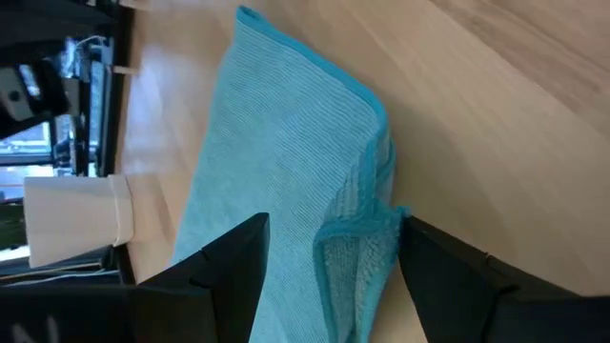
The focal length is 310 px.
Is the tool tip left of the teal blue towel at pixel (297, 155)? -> no
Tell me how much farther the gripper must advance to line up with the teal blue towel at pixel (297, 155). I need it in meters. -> 0.067 m
